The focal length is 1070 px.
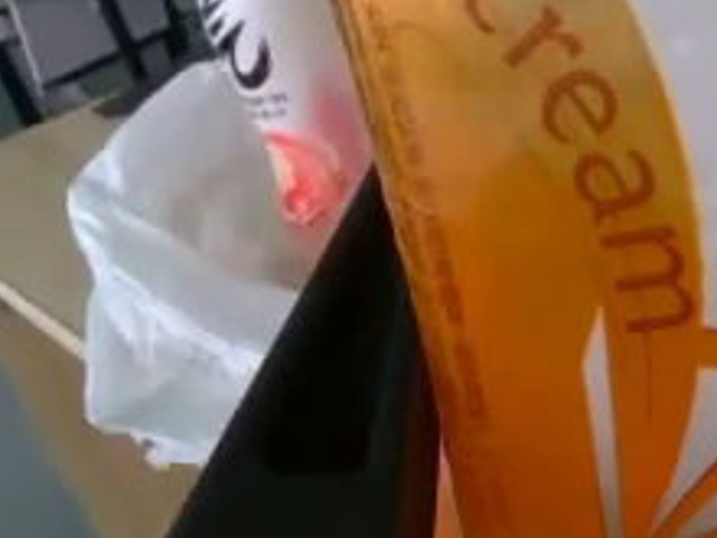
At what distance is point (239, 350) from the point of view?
18.22 inches

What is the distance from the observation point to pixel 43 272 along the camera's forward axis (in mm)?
769

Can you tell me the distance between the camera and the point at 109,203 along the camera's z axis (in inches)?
21.36

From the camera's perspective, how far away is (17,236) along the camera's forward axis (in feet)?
2.84
